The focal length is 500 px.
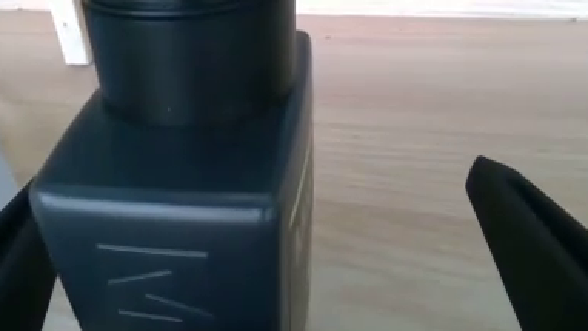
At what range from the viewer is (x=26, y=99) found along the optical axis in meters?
0.298

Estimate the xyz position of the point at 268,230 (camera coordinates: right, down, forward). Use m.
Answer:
(-0.003, 0.008, 0.061)

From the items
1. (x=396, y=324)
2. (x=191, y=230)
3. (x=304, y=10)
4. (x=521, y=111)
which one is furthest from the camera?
(x=304, y=10)

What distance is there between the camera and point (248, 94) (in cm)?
7.3

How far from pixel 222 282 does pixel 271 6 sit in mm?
38

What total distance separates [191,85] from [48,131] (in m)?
0.238

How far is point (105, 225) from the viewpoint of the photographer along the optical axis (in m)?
0.062

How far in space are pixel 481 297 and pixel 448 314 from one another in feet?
0.047

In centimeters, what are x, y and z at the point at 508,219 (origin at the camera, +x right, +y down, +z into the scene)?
(4.4, 1.1, 10.8)

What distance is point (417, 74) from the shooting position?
0.307 meters

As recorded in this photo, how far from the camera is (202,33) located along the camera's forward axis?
66 mm

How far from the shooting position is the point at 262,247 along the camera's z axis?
0.204ft

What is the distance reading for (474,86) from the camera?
0.961 ft

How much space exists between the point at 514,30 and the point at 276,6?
0.305m

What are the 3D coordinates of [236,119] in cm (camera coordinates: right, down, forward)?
(-0.9, -0.7, 7.4)

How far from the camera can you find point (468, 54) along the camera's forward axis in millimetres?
321

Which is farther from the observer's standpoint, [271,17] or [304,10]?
[304,10]

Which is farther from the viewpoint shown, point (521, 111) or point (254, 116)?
point (521, 111)

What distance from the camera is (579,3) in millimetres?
350

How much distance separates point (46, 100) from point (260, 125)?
0.269 meters

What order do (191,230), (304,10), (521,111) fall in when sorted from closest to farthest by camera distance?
(191,230), (521,111), (304,10)

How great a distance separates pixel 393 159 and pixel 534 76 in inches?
4.40

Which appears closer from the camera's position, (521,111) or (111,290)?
(111,290)
